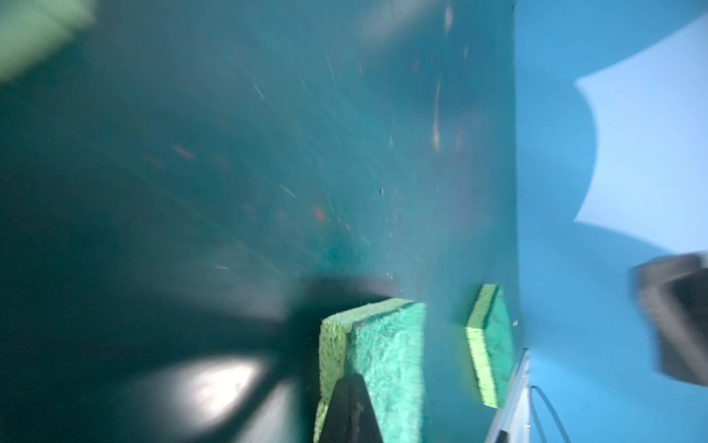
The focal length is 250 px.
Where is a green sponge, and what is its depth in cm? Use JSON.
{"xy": [490, 339], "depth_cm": 25.7}
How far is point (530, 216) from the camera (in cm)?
46.1
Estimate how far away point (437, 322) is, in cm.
20.4
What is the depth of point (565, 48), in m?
0.41
